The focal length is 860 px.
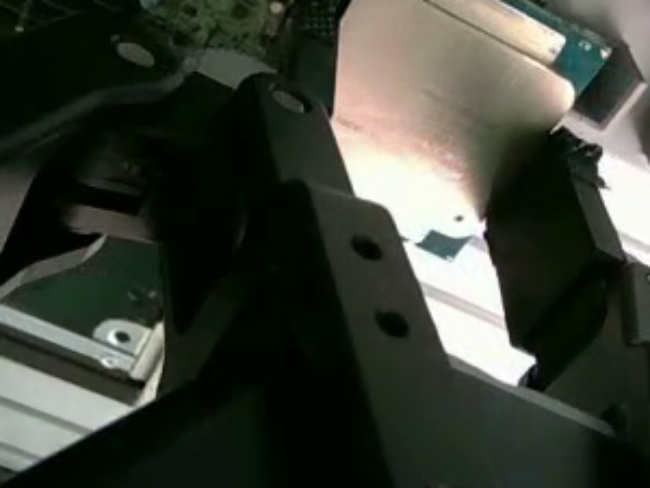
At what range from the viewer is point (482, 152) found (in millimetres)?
150

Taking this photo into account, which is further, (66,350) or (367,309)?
(66,350)

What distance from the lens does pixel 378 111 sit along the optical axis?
5.73 inches

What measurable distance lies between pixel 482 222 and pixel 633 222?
0.296 meters

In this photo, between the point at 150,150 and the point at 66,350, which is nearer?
the point at 150,150

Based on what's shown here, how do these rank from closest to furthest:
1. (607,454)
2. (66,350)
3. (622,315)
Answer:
(607,454) → (622,315) → (66,350)

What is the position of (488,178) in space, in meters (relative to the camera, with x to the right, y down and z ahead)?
(0.029, -0.012, 0.153)

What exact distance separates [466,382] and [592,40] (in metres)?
0.077

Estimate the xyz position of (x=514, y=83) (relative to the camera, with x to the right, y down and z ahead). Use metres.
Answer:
(0.032, -0.027, 0.142)

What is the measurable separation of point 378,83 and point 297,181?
0.055 m

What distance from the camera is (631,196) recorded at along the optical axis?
417 millimetres

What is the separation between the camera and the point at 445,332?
476mm

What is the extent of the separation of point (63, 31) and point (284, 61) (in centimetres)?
3.6

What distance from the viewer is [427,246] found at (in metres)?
0.163

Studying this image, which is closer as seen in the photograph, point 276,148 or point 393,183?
point 276,148

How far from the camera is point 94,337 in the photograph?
0.868ft

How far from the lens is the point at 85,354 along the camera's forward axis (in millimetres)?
267

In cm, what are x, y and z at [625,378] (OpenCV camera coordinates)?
(3.5, 1.6, 10.0)

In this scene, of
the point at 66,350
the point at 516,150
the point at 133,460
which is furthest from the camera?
the point at 66,350

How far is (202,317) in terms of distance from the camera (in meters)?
0.100

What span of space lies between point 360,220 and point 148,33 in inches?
1.65

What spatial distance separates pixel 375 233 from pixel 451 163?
0.215 ft

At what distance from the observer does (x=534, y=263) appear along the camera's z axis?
13.8cm
